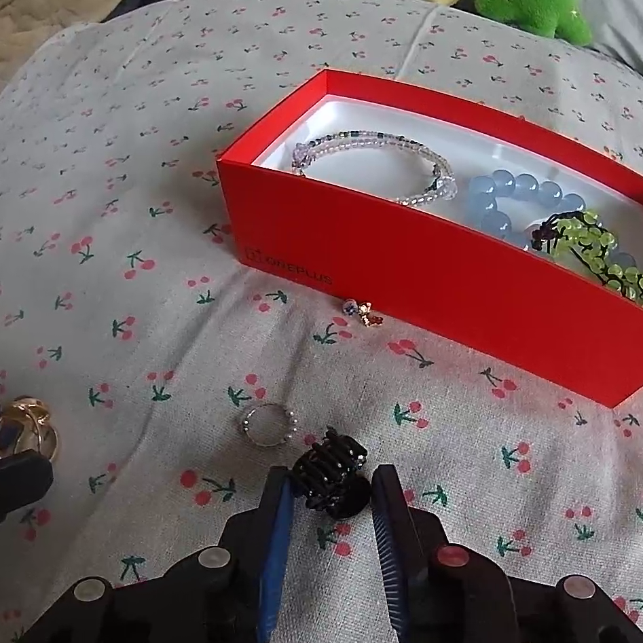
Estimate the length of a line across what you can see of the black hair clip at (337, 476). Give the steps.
Physical size ≈ 2.4 cm
Edge pixels: (308, 507), (365, 449)
Size in the image = √((365 − 308)² + (507 − 449)²) = 81 px
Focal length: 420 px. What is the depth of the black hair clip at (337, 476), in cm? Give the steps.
Distance = focal length × physical size / size in the image = 420 × 2.4 / 81 = 12.4 cm
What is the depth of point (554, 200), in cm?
14.5
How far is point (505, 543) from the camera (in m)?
0.12
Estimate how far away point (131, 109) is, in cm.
24.9
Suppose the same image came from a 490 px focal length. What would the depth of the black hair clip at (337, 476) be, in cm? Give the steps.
Distance = focal length × physical size / size in the image = 490 × 2.4 / 81 = 14.5 cm
